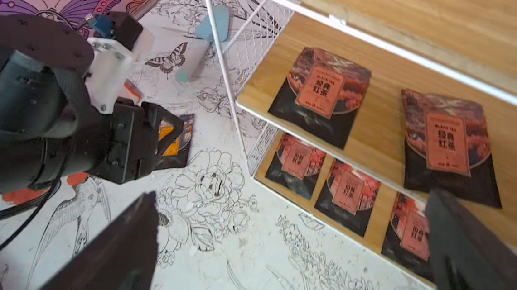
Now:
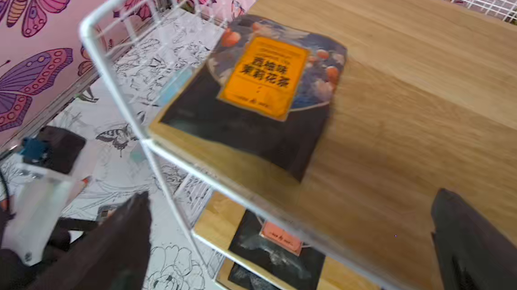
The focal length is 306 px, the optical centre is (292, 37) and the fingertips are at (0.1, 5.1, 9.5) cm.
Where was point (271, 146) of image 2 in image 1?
out of view
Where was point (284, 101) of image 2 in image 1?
out of view
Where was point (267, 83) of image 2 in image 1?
out of view
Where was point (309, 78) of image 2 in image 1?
out of view
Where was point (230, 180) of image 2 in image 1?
out of view
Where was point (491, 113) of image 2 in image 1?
out of view
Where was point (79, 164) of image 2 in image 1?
[138, 47]
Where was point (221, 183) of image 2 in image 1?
out of view
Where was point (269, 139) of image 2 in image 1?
out of view
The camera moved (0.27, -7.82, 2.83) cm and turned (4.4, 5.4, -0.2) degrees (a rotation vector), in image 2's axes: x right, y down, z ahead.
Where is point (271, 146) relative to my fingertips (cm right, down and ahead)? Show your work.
Same point in image 1: out of view, so can't triangulate
Depth by eye ≈ 14.5 cm
Right of the camera ≈ -1.0 cm
Down from the camera ≈ 4.8 cm
From the fingertips = (right, down, depth) - fingertips = (-1.0, 4.8, 14.5) - (0.1, 5.1, 9.5) = (-1.1, -0.3, 5.0) cm
Between the fingers? no
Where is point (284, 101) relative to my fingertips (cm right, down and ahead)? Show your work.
Same point in image 1: out of view, so can't triangulate
Depth by eye ≈ 16.1 cm
Right of the camera ≈ -0.4 cm
Down from the camera ≈ 3.1 cm
From the fingertips = (right, down, depth) - fingertips = (-0.4, 3.1, 16.1) - (0.1, 5.1, 9.5) = (-0.5, -2.0, 6.6) cm
Between the fingers? no
